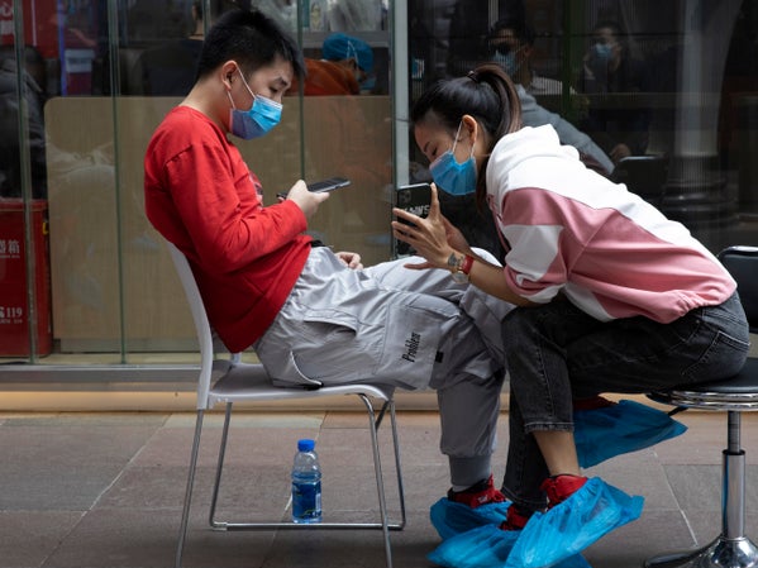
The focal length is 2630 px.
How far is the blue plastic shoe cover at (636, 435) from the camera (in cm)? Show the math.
Endpoints: (578, 461), (685, 425)
Actual size ≈ 30.7 cm
Size in the image = √((685 − 578)² + (461 − 425)²) = 113 px
Depth = focal length × actual size ÷ size in the image = 2630 × 30.7 ÷ 113 = 714.5 cm
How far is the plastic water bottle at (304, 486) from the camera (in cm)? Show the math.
Endpoints: (306, 438), (305, 523)
Actual size ≈ 26.6 cm
Size in the image = √((306 − 305)² + (523 − 438)²) = 85 px
Depth = focal length × actual size ÷ size in the image = 2630 × 26.6 ÷ 85 = 823.0 cm
